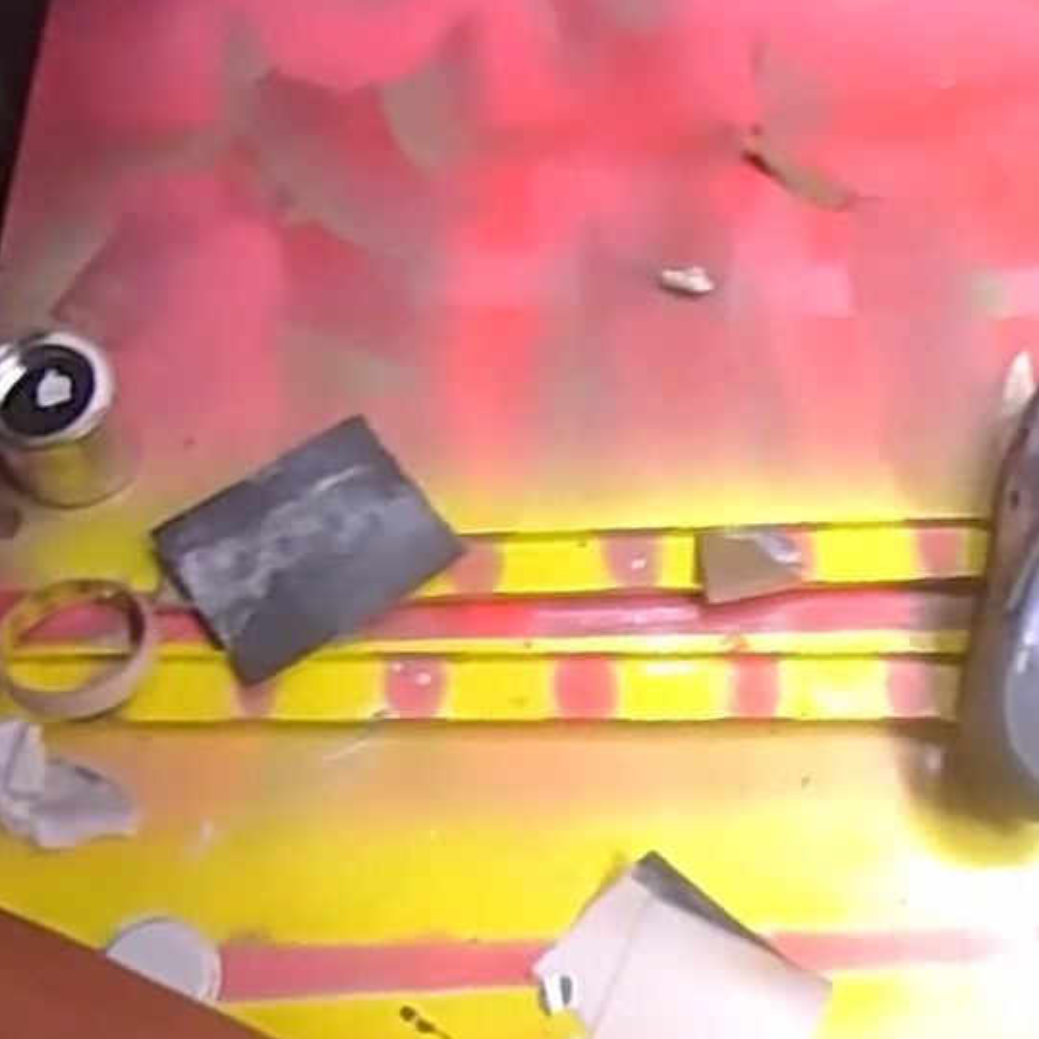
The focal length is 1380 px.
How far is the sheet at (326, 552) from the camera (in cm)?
78.7
